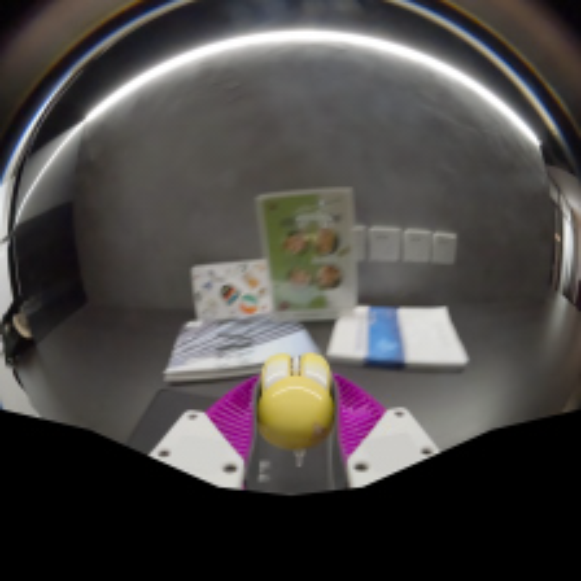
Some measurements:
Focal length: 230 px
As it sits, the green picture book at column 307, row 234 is 12.3 inches tall.
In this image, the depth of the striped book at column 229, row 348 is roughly 18.0 inches.
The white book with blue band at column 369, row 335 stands 1.3 inches high.
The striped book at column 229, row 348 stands 0.8 inches high.
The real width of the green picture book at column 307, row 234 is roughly 7.9 inches.
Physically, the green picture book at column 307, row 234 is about 12.1 inches in length.
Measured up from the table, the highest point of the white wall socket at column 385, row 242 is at 9.3 inches.
